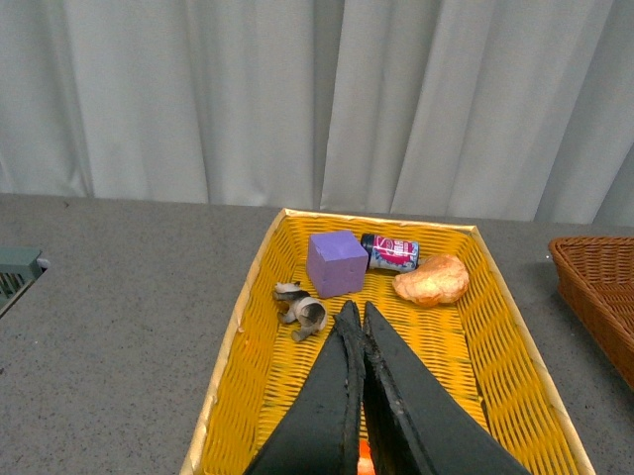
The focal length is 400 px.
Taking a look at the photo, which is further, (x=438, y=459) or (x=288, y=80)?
(x=288, y=80)

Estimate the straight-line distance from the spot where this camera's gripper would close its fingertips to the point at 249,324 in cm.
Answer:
30.6

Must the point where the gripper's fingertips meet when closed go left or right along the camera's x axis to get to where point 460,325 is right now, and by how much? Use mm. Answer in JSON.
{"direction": "right", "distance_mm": 162}

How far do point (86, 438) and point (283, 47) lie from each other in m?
0.52

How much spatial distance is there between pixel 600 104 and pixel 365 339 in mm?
724

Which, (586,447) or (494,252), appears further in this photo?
(494,252)

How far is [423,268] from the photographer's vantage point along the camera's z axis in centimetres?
48.8

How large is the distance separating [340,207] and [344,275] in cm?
23.6

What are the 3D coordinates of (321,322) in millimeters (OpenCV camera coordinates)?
(5, 85, 427)

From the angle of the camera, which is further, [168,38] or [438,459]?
[168,38]

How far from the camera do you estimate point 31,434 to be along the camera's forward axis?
34.2 cm

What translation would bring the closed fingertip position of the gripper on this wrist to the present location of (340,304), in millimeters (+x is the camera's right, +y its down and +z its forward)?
(19, 57, 390)

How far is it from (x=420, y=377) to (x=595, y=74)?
2.362 ft

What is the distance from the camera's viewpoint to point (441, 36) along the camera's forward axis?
524 millimetres

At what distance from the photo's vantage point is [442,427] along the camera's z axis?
0.201ft

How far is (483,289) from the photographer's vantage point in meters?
0.47

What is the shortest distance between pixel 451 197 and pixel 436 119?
0.16 meters

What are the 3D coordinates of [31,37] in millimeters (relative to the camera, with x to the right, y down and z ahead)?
(-410, -297, 564)

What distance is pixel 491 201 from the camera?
0.69 metres

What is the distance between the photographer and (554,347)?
456mm

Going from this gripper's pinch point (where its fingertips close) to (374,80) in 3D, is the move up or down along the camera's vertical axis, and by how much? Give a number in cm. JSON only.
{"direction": "up", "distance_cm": 25.4}

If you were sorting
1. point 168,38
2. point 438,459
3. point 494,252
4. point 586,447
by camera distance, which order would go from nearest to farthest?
point 438,459 < point 586,447 < point 168,38 < point 494,252

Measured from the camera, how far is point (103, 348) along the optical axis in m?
0.42

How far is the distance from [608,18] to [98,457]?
811 millimetres

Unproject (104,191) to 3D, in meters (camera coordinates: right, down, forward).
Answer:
(-0.374, -0.092, 0.693)

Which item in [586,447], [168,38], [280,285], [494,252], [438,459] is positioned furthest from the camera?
[494,252]

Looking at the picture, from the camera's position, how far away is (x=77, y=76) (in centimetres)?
58.3
